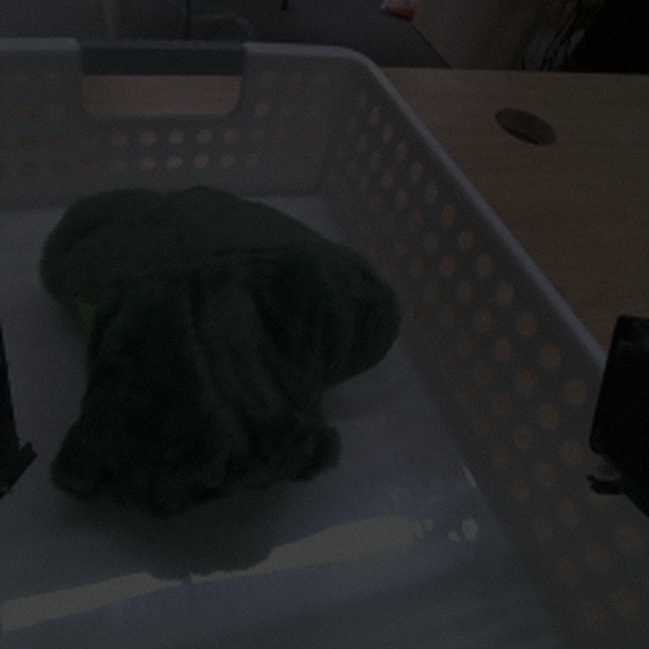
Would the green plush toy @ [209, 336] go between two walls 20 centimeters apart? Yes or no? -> yes
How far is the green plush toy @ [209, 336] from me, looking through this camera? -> 18.7 centimeters
